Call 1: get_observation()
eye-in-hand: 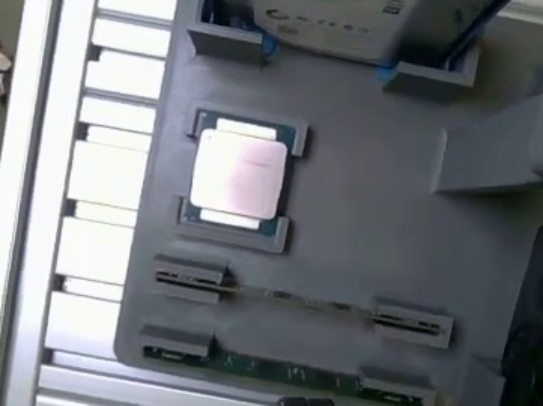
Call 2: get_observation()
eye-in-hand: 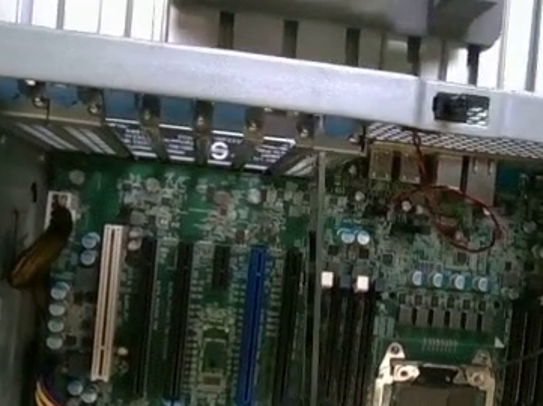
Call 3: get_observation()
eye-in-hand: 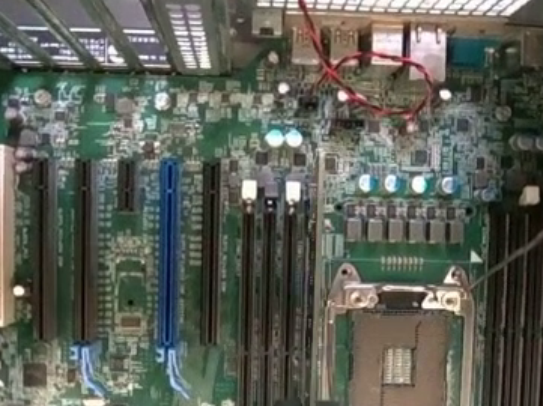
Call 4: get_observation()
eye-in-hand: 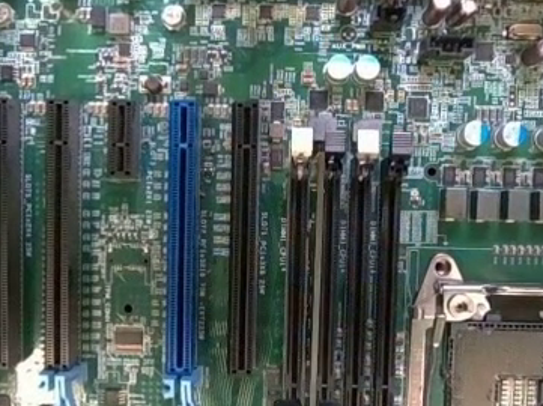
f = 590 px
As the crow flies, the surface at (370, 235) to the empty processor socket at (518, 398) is 76 mm.
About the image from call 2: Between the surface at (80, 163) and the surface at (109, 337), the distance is 100 mm.
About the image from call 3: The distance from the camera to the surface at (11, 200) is 287 mm.
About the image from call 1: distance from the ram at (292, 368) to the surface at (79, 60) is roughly 191 mm
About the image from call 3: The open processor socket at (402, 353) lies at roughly 297 mm from the camera.
